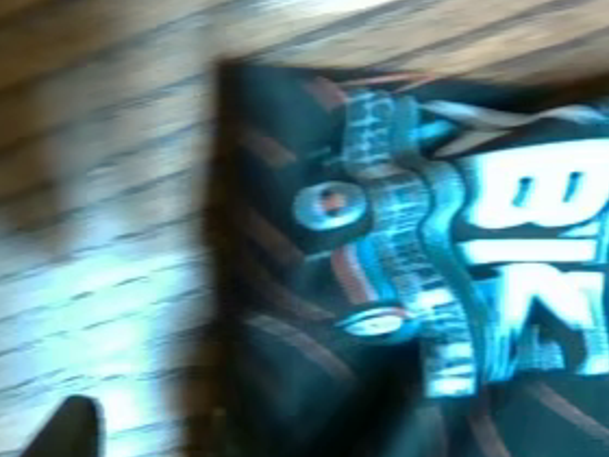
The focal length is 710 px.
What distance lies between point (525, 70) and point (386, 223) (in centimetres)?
3.7

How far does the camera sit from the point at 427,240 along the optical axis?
10.0cm

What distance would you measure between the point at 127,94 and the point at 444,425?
2.55 inches

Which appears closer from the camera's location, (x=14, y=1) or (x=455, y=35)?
(x=14, y=1)

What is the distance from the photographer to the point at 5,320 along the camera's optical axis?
10.8 cm

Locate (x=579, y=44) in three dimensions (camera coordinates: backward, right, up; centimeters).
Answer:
(-11.6, 4.1, 2.8)

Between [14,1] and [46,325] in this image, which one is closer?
[14,1]

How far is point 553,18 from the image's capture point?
0.369ft

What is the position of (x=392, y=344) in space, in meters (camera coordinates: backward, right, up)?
(-0.102, 0.011, -0.016)

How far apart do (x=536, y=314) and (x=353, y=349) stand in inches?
1.08

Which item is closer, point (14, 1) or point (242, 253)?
point (14, 1)

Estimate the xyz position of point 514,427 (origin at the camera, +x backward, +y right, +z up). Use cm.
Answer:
(-11.5, 3.0, -2.9)

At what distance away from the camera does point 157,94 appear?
3.85 inches

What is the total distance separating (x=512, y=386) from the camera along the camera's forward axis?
0.11m

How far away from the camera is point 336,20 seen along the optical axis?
0.10 metres

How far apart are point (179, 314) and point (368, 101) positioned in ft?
0.15

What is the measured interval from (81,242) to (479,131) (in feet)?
0.20

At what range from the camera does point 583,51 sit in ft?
0.38

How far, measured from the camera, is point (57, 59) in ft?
0.30

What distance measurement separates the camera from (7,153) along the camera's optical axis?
95 mm

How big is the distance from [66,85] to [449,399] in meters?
0.07
